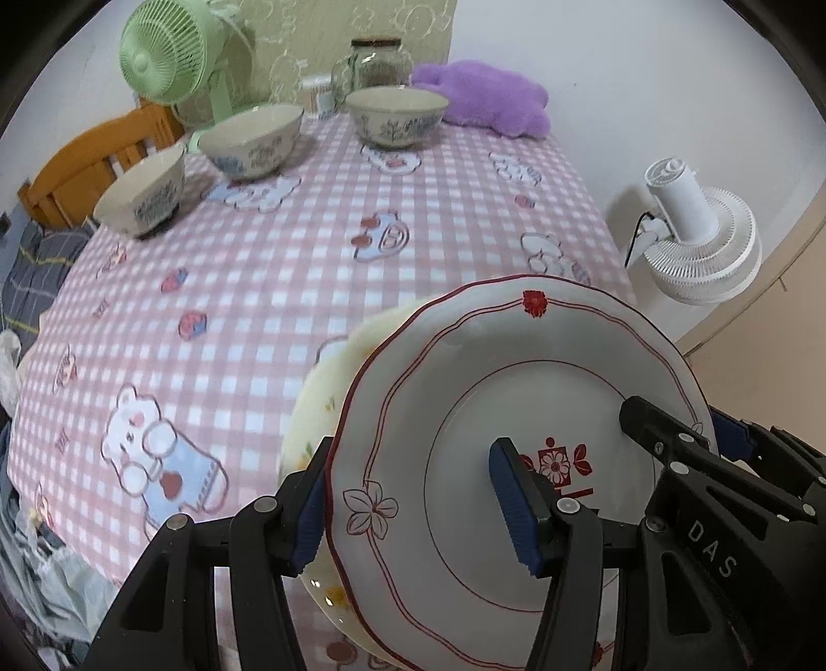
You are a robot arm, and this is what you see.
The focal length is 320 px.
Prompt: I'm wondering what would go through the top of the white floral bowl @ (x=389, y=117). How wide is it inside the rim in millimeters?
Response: roughly 113 mm

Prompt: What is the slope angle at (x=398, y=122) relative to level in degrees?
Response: roughly 75°

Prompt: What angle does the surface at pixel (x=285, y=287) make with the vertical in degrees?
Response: roughly 90°

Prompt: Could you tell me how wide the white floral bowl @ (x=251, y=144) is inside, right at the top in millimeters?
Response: roughly 114 mm

